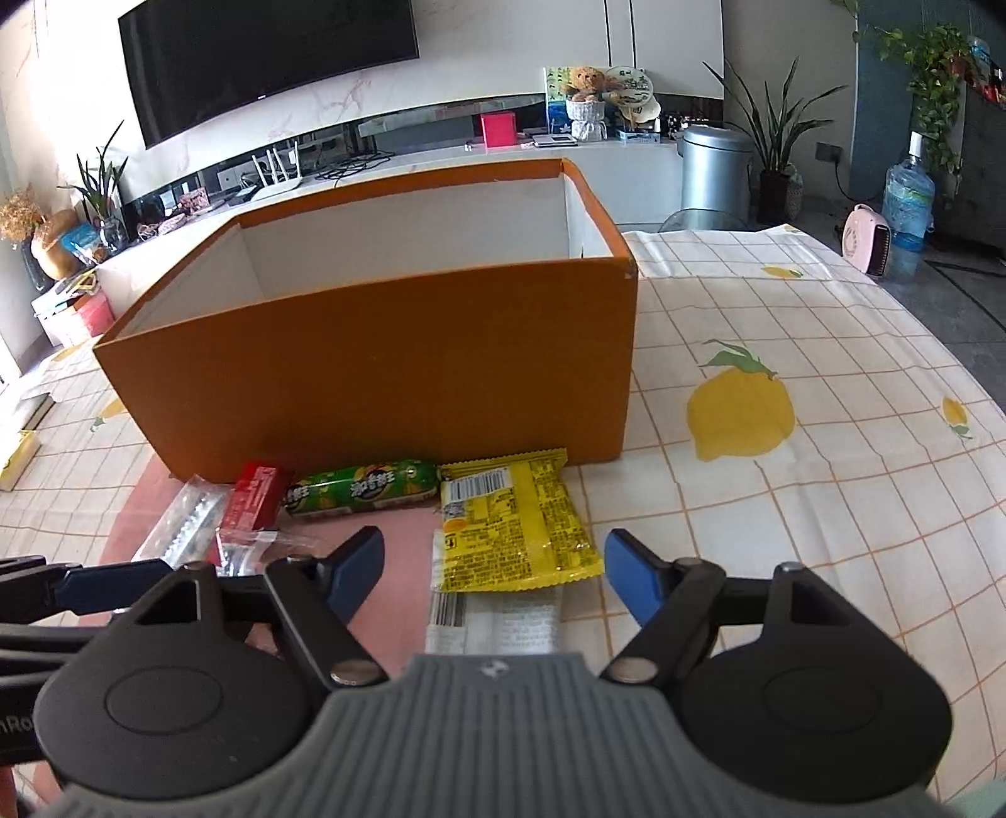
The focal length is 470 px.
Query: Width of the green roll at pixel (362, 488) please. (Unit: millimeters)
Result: Roughly 24 mm.
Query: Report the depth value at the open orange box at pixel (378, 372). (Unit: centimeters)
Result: The open orange box at pixel (378, 372) sits about 20.9 cm away.
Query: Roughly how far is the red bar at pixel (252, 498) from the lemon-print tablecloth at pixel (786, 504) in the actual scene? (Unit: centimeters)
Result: The distance is about 27.8 cm.
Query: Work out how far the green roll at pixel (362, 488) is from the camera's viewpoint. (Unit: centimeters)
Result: 23.2 cm from the camera.
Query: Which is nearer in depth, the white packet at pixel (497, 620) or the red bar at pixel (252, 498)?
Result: The white packet is in front.
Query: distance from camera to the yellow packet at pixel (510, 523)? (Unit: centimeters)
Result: It's 20.4 cm away.
